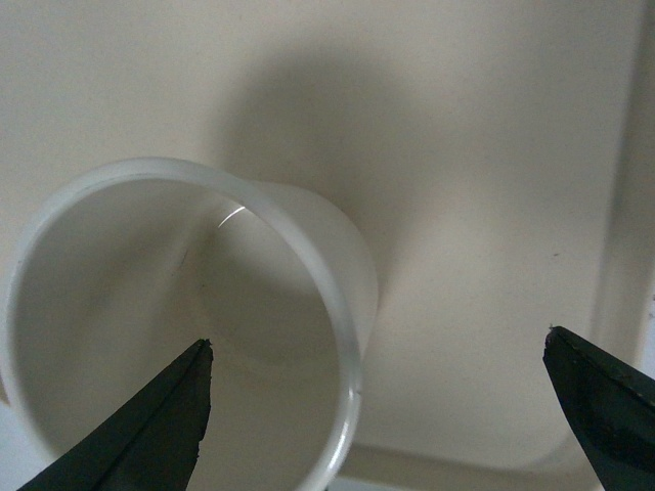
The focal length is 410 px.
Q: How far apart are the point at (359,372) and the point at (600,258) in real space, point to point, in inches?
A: 4.3 in
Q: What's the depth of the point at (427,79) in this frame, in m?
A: 0.149 m
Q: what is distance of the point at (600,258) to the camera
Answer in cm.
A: 14.6 cm
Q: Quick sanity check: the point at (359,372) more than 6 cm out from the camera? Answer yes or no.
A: Yes
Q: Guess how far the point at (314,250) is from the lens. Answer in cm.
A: 8.8 cm
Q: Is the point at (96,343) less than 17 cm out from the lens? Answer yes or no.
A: Yes
